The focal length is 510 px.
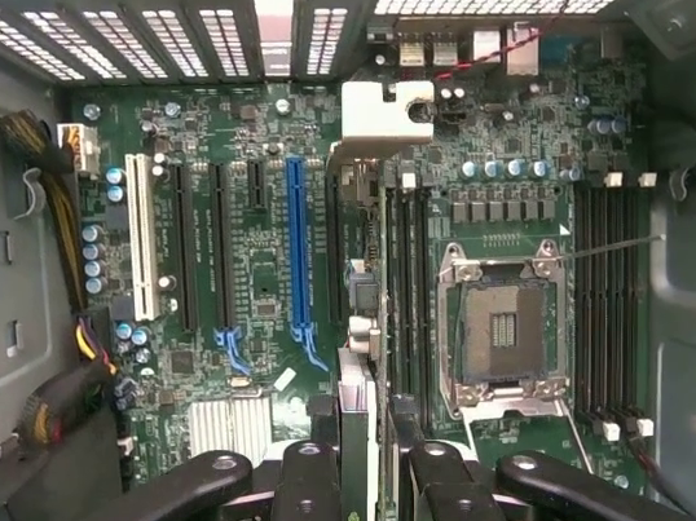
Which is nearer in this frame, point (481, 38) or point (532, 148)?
point (481, 38)

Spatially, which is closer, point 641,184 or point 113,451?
point 113,451

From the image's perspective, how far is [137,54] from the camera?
8.57 inches

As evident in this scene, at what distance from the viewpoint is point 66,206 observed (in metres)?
0.247

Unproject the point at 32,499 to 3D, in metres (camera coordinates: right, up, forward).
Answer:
(-0.111, -0.085, 0.176)

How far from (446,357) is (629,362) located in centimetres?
11.0

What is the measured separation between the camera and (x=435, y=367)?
0.292 metres

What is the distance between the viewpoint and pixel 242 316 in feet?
0.914

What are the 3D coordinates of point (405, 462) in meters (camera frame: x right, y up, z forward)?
(0.013, -0.044, 0.112)

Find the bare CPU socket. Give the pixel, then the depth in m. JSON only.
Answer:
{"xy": [501, 331], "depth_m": 0.296}

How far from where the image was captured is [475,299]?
29.1 cm

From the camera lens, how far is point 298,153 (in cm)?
27.6

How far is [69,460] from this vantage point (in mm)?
203

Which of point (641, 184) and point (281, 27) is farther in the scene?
point (641, 184)

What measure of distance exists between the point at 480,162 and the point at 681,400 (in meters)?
0.175

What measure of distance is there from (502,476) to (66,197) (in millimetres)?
233

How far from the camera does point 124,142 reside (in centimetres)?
26.5

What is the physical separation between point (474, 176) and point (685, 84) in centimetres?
11.8
